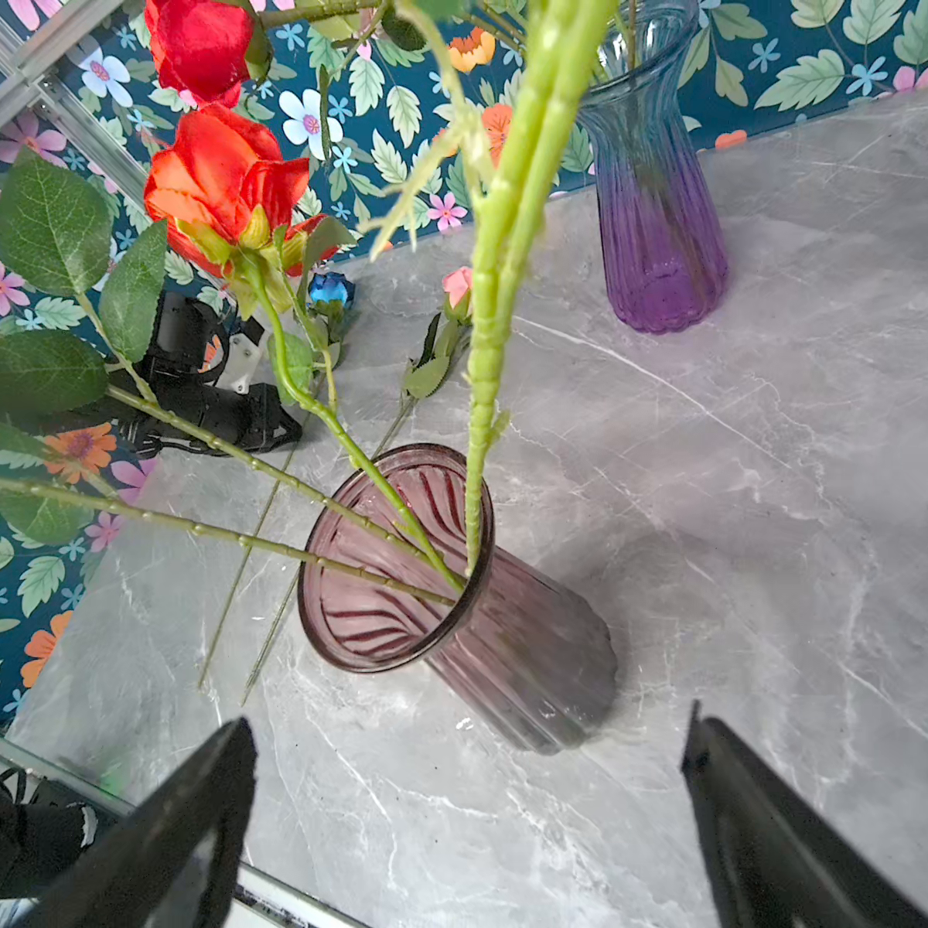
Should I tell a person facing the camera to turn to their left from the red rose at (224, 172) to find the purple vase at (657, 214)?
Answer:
Yes.
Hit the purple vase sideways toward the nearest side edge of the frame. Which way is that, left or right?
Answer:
Right.
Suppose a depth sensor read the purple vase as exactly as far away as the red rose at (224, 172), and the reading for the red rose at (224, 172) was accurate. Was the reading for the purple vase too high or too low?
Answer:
Too low.
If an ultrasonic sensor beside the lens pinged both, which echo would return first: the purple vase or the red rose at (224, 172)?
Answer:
The red rose.
